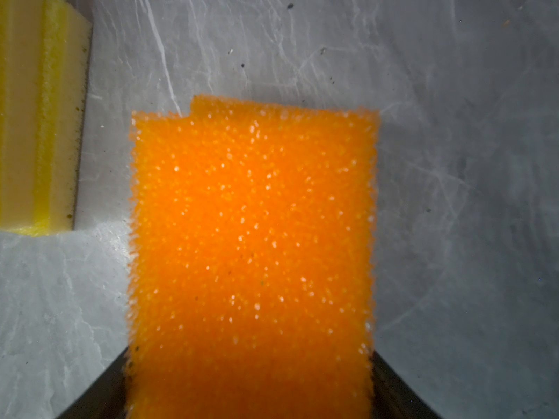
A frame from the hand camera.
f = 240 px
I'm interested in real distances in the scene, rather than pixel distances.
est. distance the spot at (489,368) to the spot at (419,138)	115 mm
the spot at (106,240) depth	128 mm
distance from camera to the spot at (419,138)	129 mm
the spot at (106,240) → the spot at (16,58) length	90 mm
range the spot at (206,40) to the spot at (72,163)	100 mm
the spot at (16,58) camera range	91 mm
